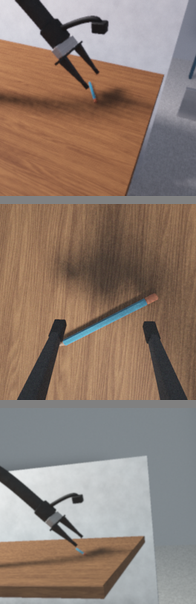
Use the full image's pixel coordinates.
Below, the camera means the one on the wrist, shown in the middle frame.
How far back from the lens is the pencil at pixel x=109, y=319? That's 16.1 cm.
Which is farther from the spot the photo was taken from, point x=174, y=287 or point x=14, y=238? Point x=14, y=238 sits farther back.
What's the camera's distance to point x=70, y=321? Maybe 18.0 cm.
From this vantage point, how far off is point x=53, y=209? Close to 19.3 cm.
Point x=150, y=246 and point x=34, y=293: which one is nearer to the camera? Point x=150, y=246 is the nearer one.
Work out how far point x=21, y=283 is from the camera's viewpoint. 20.0 cm.
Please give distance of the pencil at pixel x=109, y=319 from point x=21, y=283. approx 13.3 cm
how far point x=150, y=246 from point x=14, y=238 It's about 18.5 cm.
